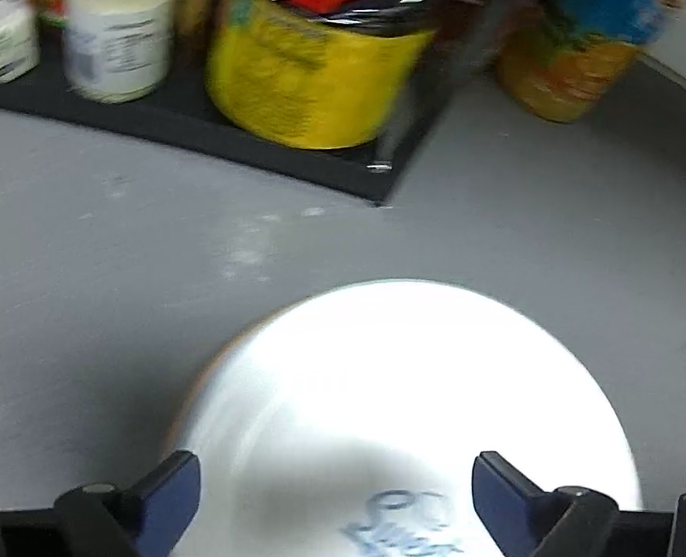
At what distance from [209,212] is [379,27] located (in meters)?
0.121

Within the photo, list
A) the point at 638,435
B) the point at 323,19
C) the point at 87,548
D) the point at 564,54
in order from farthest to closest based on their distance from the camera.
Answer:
the point at 564,54
the point at 638,435
the point at 323,19
the point at 87,548

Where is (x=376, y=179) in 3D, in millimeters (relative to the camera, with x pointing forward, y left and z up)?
(293, -17, 50)

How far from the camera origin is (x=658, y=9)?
0.965 feet

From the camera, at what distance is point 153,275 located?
10.09 inches

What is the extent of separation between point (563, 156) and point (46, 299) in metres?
0.340

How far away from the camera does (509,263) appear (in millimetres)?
326

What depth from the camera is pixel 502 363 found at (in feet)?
0.840

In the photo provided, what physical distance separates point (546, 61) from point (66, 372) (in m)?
0.343

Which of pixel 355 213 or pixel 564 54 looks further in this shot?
pixel 564 54

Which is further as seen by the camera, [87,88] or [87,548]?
[87,88]

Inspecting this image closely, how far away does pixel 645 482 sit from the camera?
290 millimetres

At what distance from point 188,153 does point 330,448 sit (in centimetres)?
16.6

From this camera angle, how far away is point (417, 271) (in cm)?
30.4

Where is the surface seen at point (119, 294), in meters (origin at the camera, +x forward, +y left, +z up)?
(0.248, 0.100, -0.006)

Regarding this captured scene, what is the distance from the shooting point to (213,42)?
29.1cm

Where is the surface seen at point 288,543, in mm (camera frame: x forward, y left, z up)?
(212, 22, -104)

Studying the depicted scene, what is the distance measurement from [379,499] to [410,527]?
1.9 centimetres

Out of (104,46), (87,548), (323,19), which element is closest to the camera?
(87,548)

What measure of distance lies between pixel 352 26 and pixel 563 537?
0.661ft

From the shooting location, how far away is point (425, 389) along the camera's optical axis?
0.827ft

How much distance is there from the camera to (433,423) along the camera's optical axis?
0.823 ft

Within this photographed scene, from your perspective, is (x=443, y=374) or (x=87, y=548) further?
(x=443, y=374)
